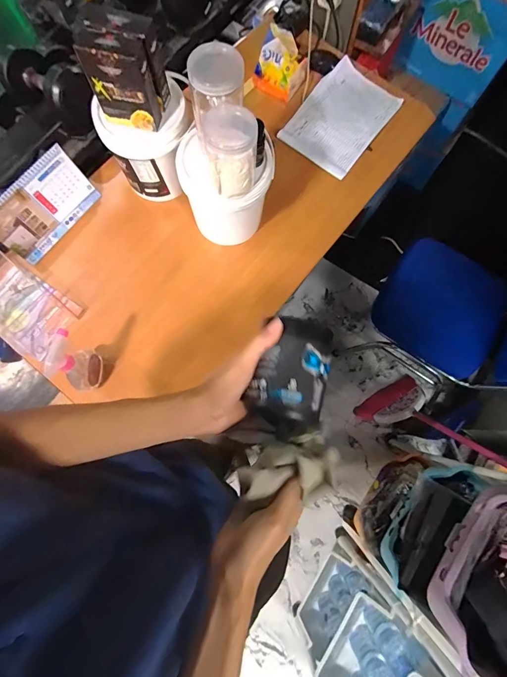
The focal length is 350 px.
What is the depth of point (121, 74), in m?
0.628
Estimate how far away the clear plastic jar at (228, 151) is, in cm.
64.9
